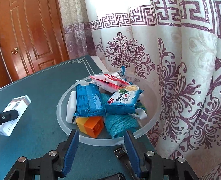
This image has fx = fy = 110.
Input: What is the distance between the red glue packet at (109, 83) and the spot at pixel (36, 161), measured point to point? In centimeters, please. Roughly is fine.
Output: Around 18 cm.
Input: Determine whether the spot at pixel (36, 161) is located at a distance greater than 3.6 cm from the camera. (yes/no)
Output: yes
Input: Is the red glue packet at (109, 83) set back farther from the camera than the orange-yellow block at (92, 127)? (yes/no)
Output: yes
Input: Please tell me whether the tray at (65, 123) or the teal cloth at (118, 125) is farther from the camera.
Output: The tray, it's more distant.
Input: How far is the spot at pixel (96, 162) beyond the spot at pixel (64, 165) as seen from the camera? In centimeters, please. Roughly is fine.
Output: Something like 9 cm.
